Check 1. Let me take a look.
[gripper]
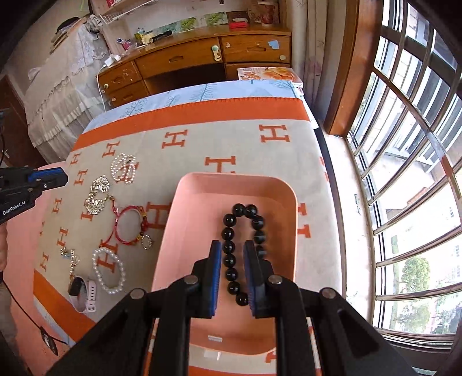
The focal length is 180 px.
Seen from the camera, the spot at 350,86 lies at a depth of 46.1 centimeters.
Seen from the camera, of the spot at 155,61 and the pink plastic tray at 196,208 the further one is the spot at 155,61.
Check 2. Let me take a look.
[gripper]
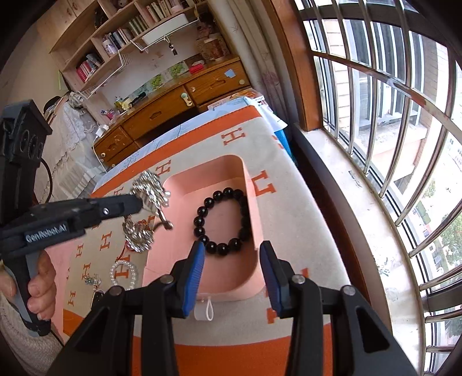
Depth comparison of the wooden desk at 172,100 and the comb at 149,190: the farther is the wooden desk.
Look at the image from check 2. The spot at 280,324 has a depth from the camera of 13.3 centimeters.
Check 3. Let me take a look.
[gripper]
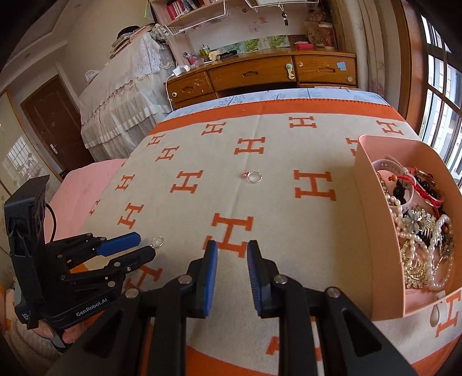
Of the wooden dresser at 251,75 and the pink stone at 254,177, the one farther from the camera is the wooden dresser.
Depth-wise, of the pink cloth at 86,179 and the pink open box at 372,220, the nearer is the pink open box.
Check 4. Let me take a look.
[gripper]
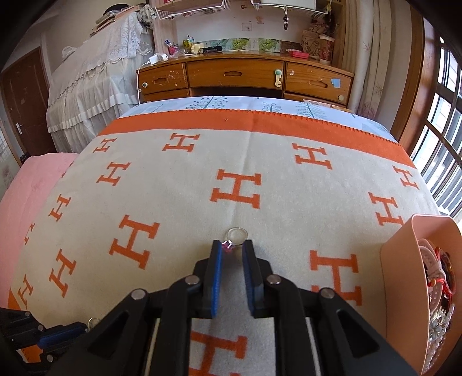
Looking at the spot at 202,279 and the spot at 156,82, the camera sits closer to the spot at 202,279.
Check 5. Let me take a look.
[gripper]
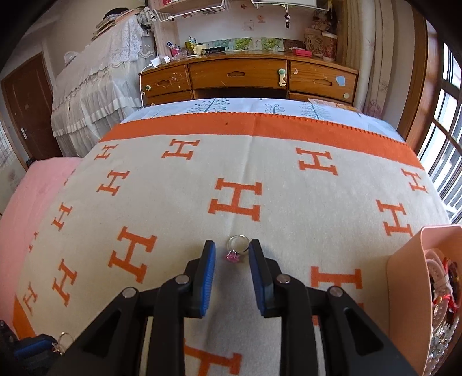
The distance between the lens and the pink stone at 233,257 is 12.4 centimeters.
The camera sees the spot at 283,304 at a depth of 6.6 centimeters.
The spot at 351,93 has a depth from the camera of 57.8 centimeters.
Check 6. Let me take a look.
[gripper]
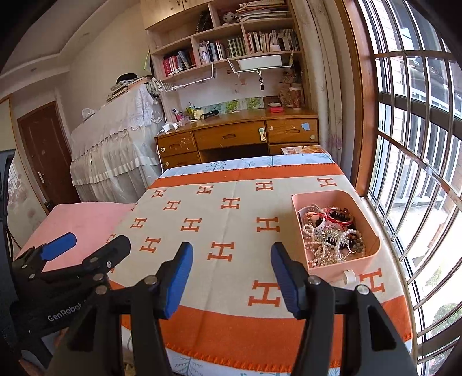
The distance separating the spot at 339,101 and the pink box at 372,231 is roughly 90.8 centimeters.
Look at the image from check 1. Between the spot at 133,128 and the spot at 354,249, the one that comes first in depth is the spot at 133,128.
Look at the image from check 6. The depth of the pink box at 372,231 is 21.5 centimeters.
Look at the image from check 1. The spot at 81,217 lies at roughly 25.1 centimeters from the camera.
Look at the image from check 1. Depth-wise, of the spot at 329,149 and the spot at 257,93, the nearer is the spot at 257,93.
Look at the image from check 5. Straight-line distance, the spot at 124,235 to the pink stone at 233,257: 10.7 centimeters.
